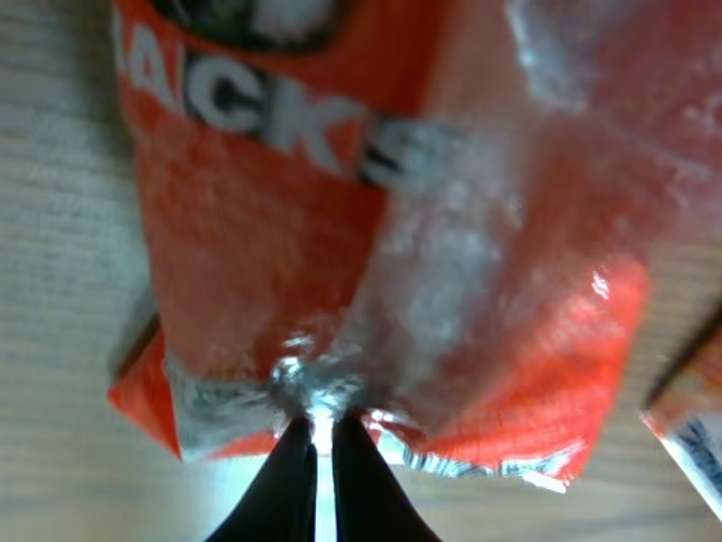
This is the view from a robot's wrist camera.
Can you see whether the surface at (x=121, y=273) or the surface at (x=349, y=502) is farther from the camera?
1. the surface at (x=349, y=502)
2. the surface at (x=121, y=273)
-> 2
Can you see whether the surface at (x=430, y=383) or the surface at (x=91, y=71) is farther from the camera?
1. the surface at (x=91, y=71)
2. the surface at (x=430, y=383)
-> 2
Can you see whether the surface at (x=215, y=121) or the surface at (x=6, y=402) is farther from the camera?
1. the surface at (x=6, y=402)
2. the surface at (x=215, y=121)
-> 1
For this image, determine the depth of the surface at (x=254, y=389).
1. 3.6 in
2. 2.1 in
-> 1
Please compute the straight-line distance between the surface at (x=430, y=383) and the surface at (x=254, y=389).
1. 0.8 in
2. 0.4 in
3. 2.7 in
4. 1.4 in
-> 4
